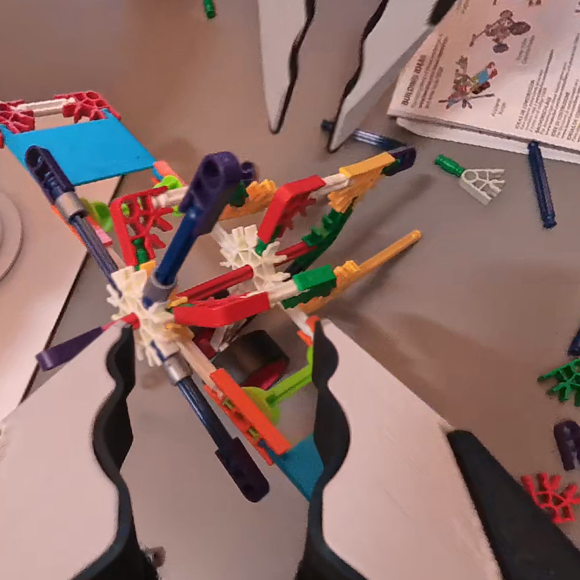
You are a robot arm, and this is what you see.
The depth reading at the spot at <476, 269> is 0.296 m.
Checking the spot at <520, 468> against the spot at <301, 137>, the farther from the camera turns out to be the spot at <301, 137>.
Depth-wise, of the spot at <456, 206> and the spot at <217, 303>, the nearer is the spot at <217, 303>.
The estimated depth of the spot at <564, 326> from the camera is 0.281 m.
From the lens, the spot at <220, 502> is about 0.236 m away.
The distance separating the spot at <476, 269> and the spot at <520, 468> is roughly 0.111 m.
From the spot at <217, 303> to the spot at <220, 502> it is 0.130 m.
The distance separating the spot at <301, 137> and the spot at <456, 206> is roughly 0.106 m.
